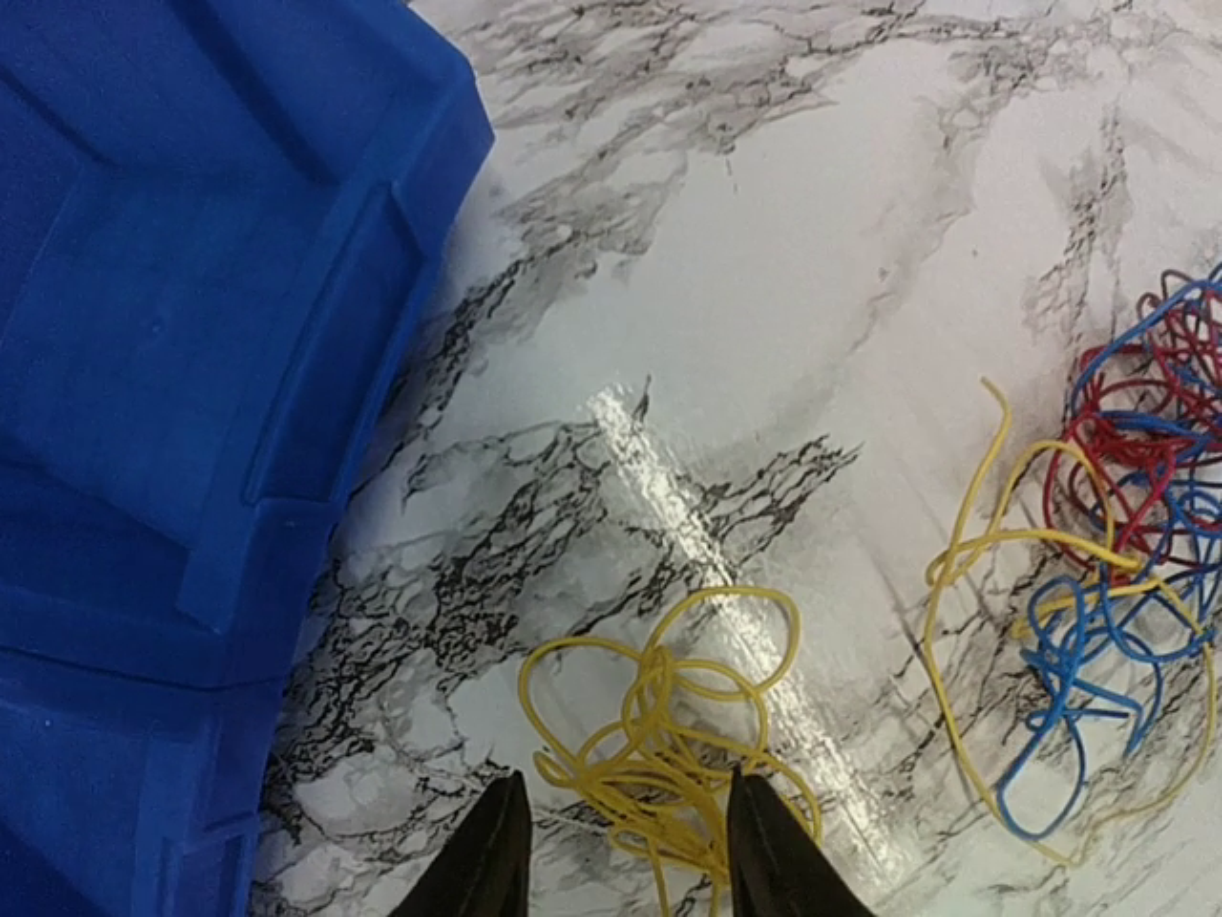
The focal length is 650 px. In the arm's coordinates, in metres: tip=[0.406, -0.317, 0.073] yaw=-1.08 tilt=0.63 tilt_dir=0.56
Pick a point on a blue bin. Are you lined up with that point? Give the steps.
Blue bin: at (235, 176)
Spot straight below the gripper: (642, 732)
Gap right in the picture ≈ -0.142 m
Gap up in the picture ≈ 0.177 m
Picture right, in the arm's axes = (cos(yaw), sin(yaw)) = (cos(-1.08), sin(-1.08)) = (0.471, -0.882)
Picture up, in the arm's axes = (-sin(yaw), cos(yaw)) = (0.882, 0.471)
Move = gap right · picture right + gap up · picture up = -0.142 · (0.471, -0.882) + 0.177 · (0.882, 0.471) = (0.089, 0.209) m
Target = tip + move = (0.406, -0.317) + (0.089, 0.209) = (0.495, -0.108) m
Distance to move = √(0.089² + 0.209²) = 0.227 m
Lined up (within 0.02 m)? 0.227 ≥ 0.02, so no
